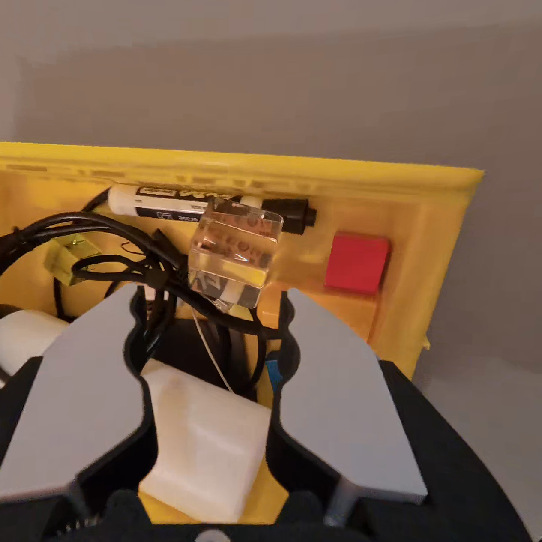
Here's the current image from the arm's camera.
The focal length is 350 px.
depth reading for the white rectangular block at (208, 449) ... 16.7 centimeters
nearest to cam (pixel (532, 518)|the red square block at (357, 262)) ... the red square block at (357, 262)
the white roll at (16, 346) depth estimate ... 17.9 centimeters
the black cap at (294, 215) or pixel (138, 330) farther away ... the black cap at (294, 215)
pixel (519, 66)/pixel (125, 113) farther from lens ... pixel (125, 113)
